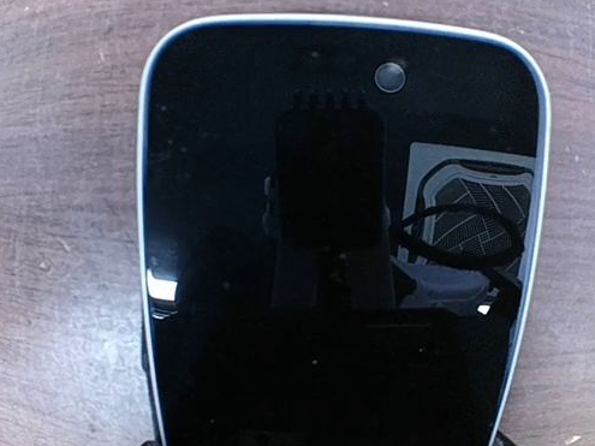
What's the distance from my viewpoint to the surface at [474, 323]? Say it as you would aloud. Eight centimetres.
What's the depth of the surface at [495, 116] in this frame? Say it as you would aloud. Eight centimetres.
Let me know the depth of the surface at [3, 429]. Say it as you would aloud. Ten centimetres.
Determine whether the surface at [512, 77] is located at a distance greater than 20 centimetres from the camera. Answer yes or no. No.
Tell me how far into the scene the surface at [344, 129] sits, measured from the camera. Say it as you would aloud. Eight centimetres.
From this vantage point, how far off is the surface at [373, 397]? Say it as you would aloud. Eight centimetres.
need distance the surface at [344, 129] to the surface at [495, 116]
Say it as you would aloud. Three centimetres.
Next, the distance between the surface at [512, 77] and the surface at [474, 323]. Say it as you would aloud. Five centimetres.
